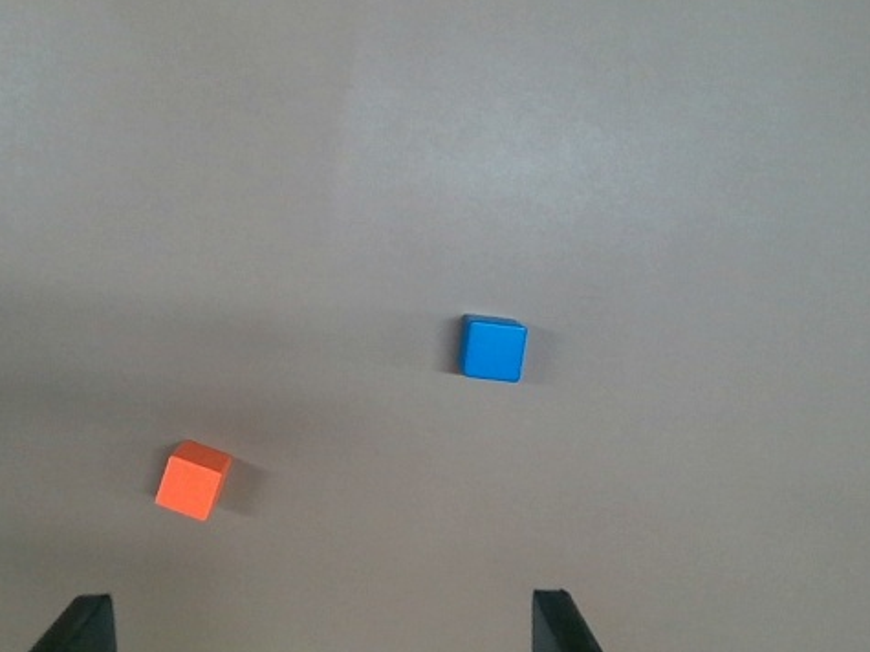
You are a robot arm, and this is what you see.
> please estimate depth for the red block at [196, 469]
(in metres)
0.636
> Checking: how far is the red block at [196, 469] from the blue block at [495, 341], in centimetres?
28.8
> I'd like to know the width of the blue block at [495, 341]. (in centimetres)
5.3
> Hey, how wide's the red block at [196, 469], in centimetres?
5.1
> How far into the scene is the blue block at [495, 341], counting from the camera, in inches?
24.0
